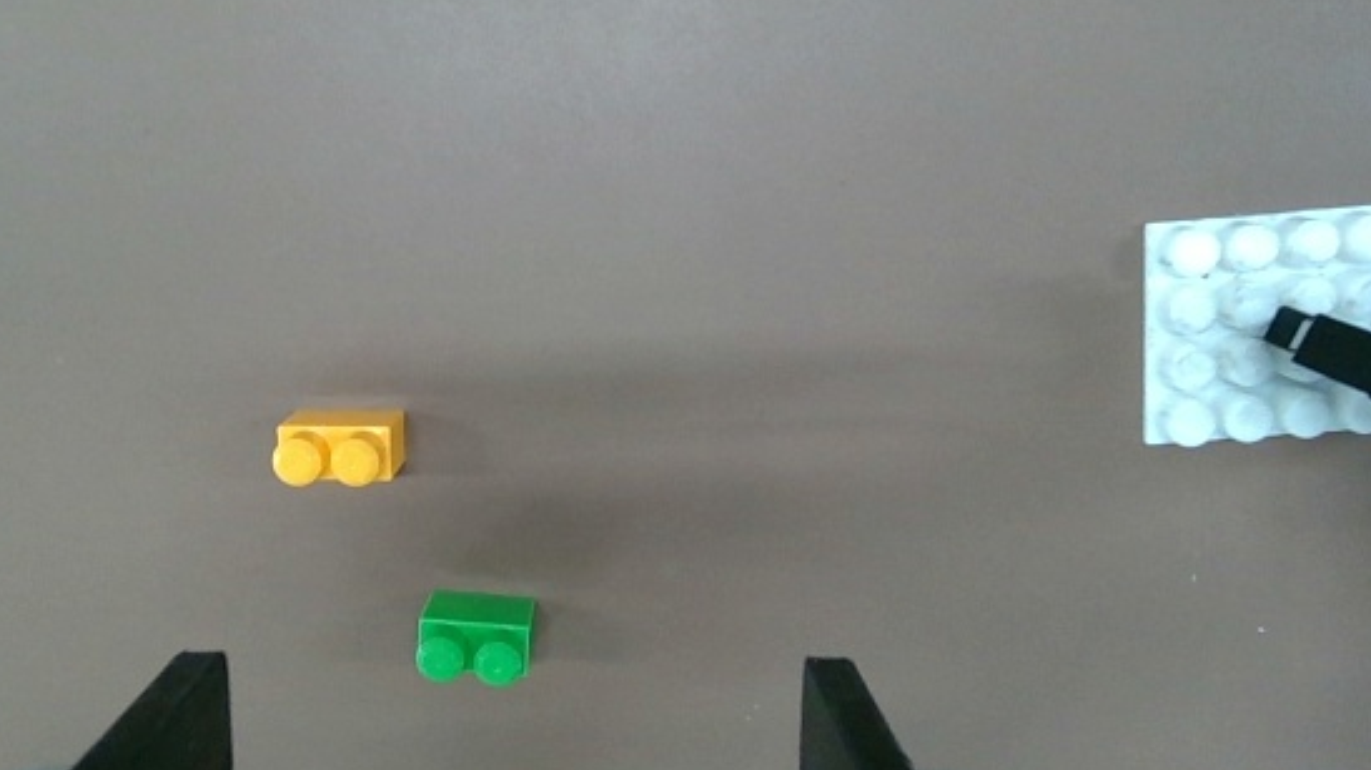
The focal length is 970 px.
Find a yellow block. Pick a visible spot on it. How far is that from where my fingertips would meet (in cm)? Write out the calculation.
Where the fingertips would meet: at (520, 679), depth ≈ 16.4 cm
Yellow block: at (327, 445), depth ≈ 52.7 cm
Ahead = object depth - fingertip depth = 52.7 - 16.4 = 36.3 cm
Right of the fingertips ≈ -12.8 cm
Down from the fingertips ≈ 1.0 cm
Straight-line distance = √(ahead² + right² + down²) = √(36.3² + (-12.8)² + 1.0²) = 38.5 cm
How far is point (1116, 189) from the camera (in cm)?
53.7
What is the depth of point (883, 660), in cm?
58.1
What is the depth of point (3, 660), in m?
0.59
